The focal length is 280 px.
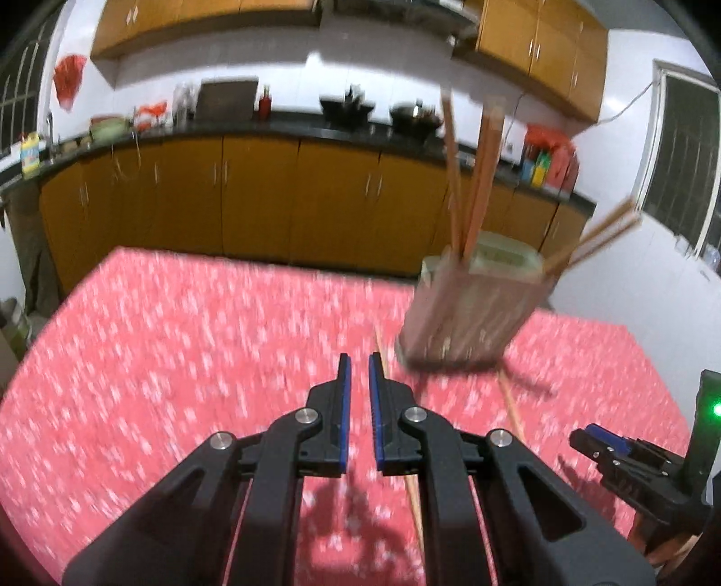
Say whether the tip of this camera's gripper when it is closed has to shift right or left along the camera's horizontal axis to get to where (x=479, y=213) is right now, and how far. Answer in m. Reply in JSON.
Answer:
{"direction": "right", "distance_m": 0.080}

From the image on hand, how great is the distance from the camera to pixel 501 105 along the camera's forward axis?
4.830ft

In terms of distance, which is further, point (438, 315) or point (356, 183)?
point (356, 183)

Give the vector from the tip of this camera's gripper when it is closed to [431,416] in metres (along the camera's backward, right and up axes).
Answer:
(0.053, 0.022, -0.003)

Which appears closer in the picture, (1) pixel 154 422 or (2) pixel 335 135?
(1) pixel 154 422

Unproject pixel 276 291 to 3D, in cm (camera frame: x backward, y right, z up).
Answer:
(-35.9, -11.0, 0.4)

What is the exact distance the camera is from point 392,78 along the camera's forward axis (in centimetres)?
137.7

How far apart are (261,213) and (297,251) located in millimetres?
290

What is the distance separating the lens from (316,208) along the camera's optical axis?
4.380 ft

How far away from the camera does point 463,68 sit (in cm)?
132.2

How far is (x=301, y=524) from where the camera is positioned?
14.8 cm

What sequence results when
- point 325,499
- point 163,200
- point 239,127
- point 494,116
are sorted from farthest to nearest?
point 163,200 → point 239,127 → point 325,499 → point 494,116

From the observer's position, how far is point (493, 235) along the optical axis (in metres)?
1.49

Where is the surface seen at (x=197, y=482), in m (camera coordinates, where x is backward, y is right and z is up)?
(-0.051, -0.042, -0.049)

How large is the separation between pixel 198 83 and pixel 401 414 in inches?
83.63

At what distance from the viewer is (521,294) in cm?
23.4

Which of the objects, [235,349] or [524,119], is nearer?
[235,349]

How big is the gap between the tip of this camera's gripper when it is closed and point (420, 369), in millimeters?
187

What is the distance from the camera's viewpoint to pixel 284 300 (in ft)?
1.14

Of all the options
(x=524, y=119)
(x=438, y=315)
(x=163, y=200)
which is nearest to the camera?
(x=438, y=315)

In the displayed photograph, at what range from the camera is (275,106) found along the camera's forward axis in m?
1.43

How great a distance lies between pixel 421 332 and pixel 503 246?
13.0cm

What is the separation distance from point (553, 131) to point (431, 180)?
1328 millimetres

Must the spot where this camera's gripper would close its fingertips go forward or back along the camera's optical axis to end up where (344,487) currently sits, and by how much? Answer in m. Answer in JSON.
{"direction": "forward", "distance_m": 0.050}

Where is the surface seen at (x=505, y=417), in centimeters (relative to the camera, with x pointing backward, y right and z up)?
(-25.7, 16.4, -13.8)

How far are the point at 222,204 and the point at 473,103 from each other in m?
1.75

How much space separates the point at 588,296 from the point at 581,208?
0.62 meters
